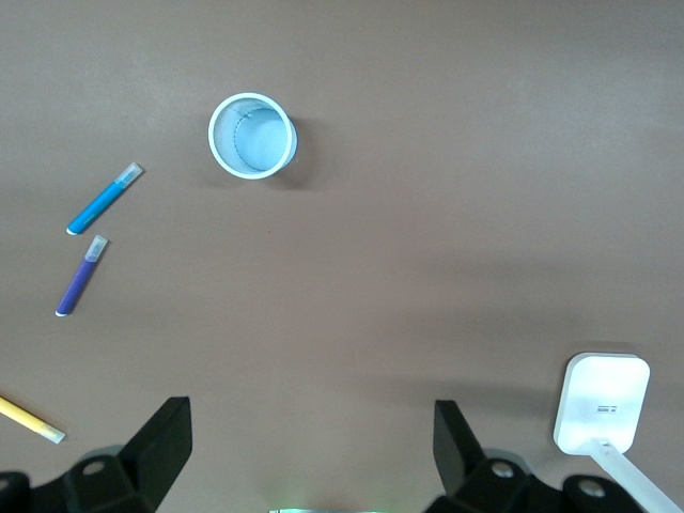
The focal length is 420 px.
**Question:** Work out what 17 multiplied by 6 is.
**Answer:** 17 multiplied by 6 is 102.

**Question:** I want to know how far pixel x=264, y=322 is from the camera. Reply in plain English.
**Answer:** 59.4 centimetres.

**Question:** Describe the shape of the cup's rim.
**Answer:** The cup's rim is round.

**Question:** Which has the lower depth value, pixel x=461, y=360 or pixel x=502, y=496? Reply in plain English.
**Answer:** Pixel x=502, y=496 is in front.

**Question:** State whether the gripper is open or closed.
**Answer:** It is open.

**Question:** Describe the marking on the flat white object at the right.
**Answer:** Small dark printed marking

**Question:** Give me the range from the camera to the blue cup at x=253, y=135. Reply in plain English.
**Answer:** That's 53.3 centimetres.

